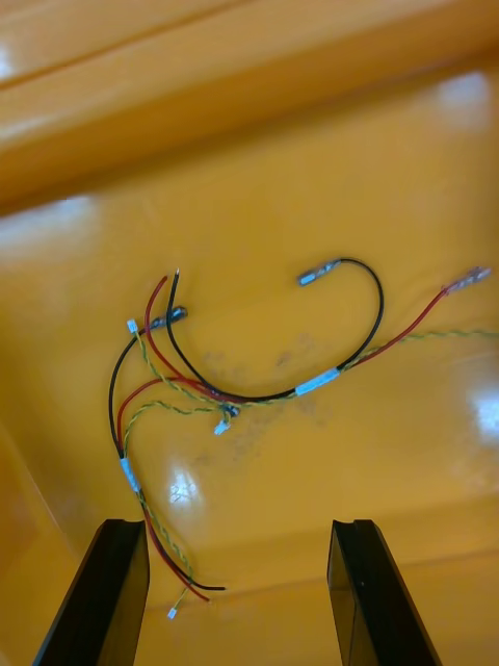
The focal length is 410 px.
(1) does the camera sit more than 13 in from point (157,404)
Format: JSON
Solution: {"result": false}
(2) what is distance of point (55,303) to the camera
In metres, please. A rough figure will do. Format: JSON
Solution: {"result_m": 0.20}
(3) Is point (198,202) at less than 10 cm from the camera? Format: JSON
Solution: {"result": false}
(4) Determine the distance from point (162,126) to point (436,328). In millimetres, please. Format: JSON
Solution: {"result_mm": 153}
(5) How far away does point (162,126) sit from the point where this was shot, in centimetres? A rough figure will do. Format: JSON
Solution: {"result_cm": 15}
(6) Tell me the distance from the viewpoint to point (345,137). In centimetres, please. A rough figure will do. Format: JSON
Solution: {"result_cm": 17}
